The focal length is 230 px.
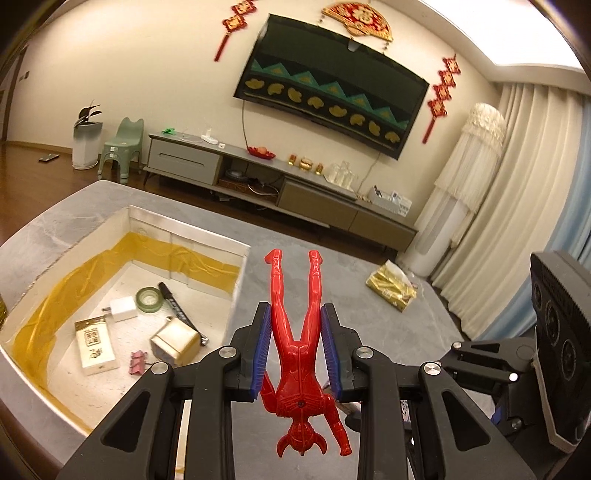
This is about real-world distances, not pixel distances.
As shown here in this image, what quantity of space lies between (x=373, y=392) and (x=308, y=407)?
0.040 meters

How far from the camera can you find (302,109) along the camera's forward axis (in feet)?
4.720

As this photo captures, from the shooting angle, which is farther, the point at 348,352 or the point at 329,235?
the point at 329,235

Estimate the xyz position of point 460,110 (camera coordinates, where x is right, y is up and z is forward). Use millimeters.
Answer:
(1573, 1330, 1407)

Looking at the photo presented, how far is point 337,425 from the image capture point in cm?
9.0

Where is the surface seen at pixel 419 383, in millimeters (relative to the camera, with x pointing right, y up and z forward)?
(43, -46, 60)

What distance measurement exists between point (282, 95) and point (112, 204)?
55.92 inches

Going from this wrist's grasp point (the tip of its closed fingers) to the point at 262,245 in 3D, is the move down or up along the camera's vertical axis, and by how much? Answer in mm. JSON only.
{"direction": "up", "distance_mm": 47}

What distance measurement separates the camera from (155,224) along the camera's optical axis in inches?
11.84

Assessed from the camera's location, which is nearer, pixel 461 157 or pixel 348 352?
pixel 348 352

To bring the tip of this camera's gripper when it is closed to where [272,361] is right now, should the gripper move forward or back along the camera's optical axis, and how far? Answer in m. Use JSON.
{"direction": "forward", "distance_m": 0.175}

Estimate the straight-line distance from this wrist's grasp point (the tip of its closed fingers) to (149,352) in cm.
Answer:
24.3

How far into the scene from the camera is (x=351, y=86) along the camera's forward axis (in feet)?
4.358

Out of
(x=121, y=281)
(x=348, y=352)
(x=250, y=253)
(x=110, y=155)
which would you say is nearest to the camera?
(x=348, y=352)

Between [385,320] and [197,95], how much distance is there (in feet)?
6.402

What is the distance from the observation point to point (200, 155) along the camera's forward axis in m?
1.389

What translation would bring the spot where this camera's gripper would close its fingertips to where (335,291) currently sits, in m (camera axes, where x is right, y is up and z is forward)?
(0.094, -0.060, 0.384)

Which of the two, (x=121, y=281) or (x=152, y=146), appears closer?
(x=121, y=281)

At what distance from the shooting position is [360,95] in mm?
1364

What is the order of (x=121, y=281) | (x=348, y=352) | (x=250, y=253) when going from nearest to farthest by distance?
(x=348, y=352)
(x=121, y=281)
(x=250, y=253)

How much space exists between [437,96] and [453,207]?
1.035 metres

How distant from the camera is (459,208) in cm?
147.3

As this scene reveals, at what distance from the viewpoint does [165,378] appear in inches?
2.27

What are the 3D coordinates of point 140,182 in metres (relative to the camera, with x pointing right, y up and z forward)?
(-1.294, 0.566, 1.527)

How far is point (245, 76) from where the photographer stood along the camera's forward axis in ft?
4.203

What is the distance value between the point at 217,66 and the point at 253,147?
80.1 cm

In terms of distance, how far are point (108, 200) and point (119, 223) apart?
0.329 meters
